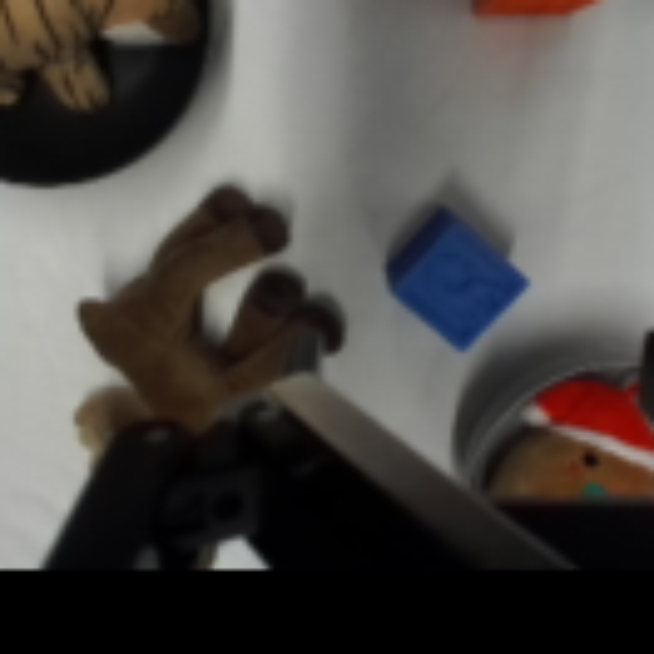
Question: I need to know: is point column 131, row 379 over 30 in from the camera? Return a boolean.
Answer: false

Question: If I'm looking through this camera, how far away is point column 443, row 116?
Answer: about 13.3 in

Question: Next, the distance between point column 131, row 379 and point column 413, row 279.
Answer: about 7.0 in

Question: What's the as-the-crow-flies distance from point column 274, row 364 to point column 200, row 522?
Answer: about 10.0 in

Question: distance camera point column 200, row 522
Answer: about 4.1 in

Question: Depth reading at point column 131, row 488?
Answer: about 3.7 in

